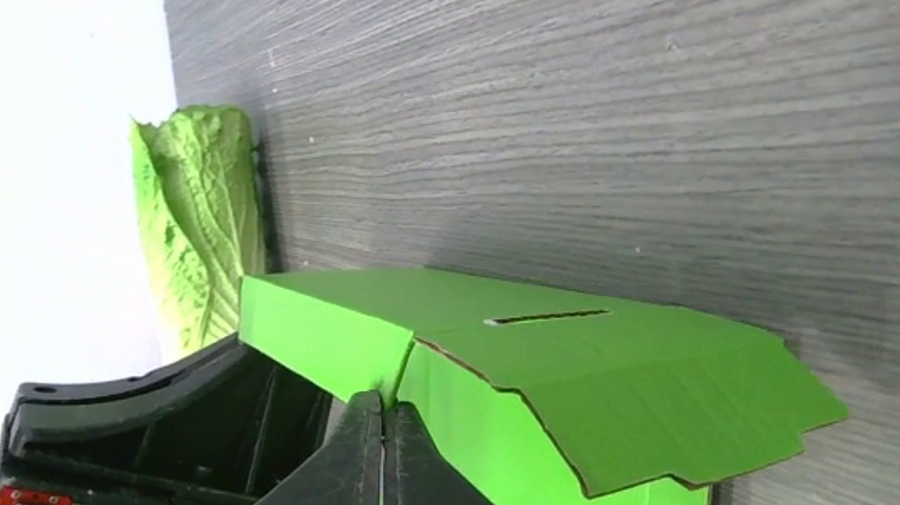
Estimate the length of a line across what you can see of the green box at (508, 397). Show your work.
Physical size ≈ 12.8 cm
Edge pixels: (284, 363), (800, 442)
Size in the image = √((800 - 284)² + (442 - 363)²) = 522 px
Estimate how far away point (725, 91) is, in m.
0.15
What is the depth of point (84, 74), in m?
0.58
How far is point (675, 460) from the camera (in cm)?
10.7
